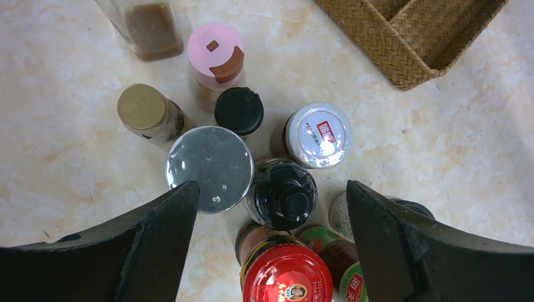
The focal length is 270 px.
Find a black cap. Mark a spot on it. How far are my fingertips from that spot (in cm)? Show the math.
Where the fingertips would meet: pixel (271, 186), depth: about 14.9 cm
Black cap: pixel (239, 110), depth: about 22.4 cm
Forward = object depth - fingertip depth = 22.4 - 14.9 = 7.5 cm
Right of the fingertips: about -2.6 cm
Down from the fingertips: about -5.3 cm
Distance = sqrt(forward^2 + right^2 + down^2) = sqrt(7.5^2 + (-2.6)^2 + (-5.3)^2) = 9.5 cm
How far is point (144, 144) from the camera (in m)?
0.307
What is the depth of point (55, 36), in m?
0.298
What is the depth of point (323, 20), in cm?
35.6
